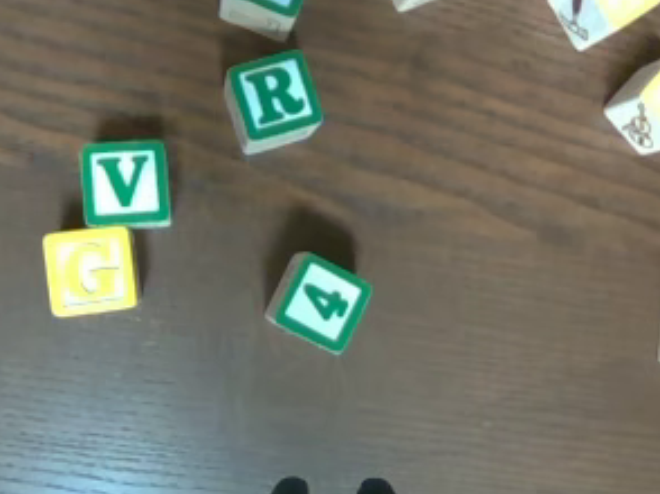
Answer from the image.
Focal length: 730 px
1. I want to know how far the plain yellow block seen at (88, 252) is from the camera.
26.4 cm
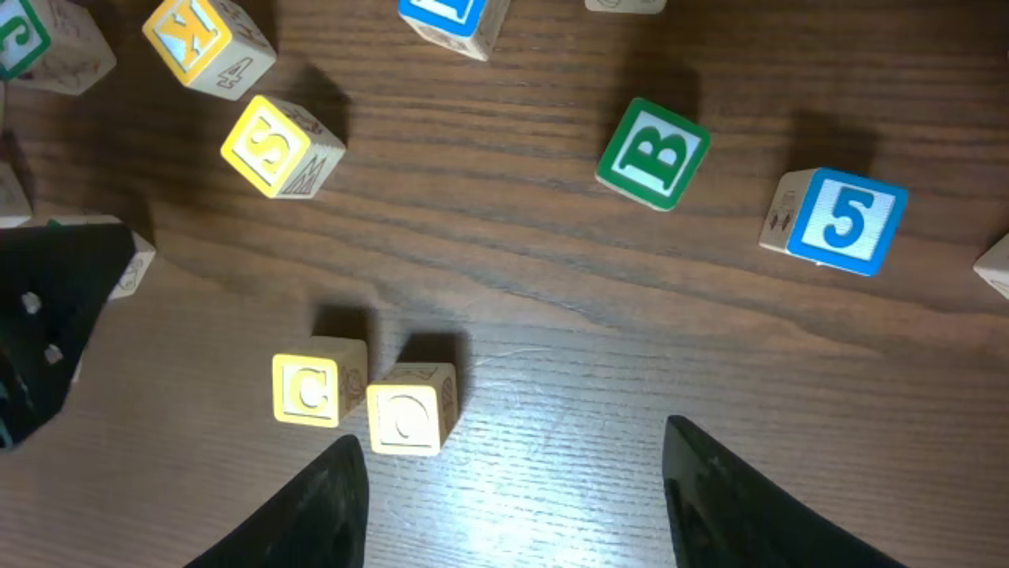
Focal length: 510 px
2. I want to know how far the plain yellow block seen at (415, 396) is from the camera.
20.4 cm
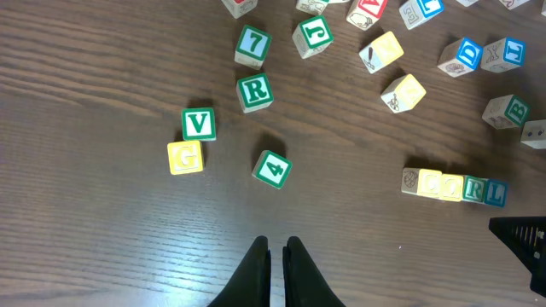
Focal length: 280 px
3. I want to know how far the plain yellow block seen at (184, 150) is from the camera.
26.4 cm
